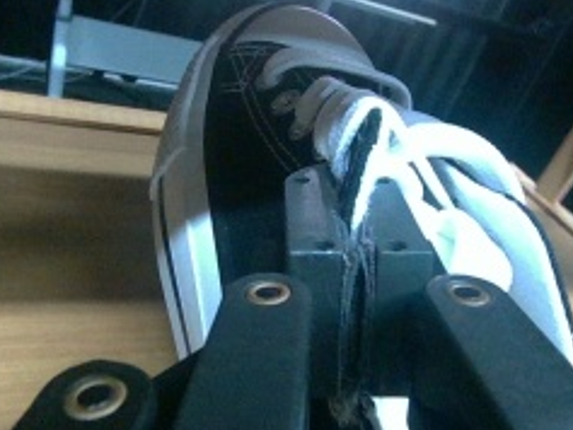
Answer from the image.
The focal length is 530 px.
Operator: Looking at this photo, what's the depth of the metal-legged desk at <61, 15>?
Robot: Maybe 140.4 centimeters.
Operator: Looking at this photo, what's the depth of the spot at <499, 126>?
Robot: Maybe 140.0 centimeters.
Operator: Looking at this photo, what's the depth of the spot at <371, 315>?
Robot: Maybe 8.3 centimeters.
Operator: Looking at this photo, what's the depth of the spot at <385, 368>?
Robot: Maybe 8.4 centimeters.
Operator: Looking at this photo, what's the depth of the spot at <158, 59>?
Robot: Maybe 182.4 centimeters.
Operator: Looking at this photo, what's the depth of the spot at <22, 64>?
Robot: Maybe 174.9 centimeters.
